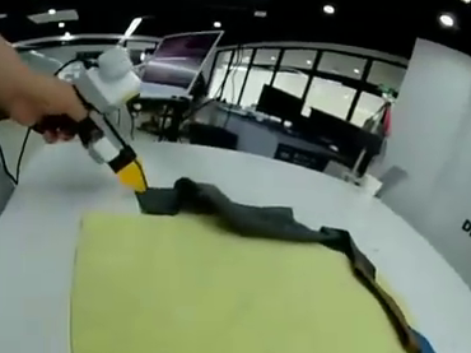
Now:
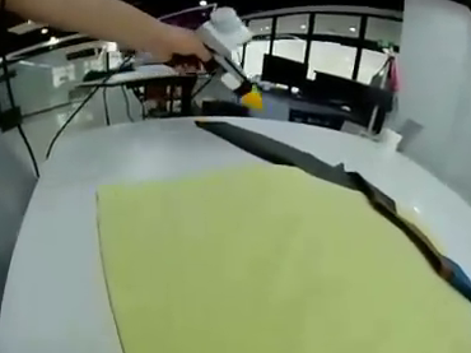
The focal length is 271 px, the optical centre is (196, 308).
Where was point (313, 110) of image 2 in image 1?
[301, 146]
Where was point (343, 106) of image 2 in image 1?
[331, 145]
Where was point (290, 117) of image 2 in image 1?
[277, 152]
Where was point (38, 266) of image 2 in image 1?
[2, 282]
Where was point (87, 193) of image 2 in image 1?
[59, 211]
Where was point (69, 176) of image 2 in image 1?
[46, 190]
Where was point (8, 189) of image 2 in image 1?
out of view
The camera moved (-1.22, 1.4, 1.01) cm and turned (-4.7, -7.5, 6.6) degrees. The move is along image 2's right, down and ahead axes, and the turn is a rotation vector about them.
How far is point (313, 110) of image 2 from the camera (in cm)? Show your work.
Match in image 1: (301, 146)
Lens distortion: too large to triangulate
Depth by eye ~ 163.0 cm
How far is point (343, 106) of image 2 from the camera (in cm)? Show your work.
Match in image 1: (331, 145)
Lens distortion: too large to triangulate
Depth by eye ~ 173.0 cm
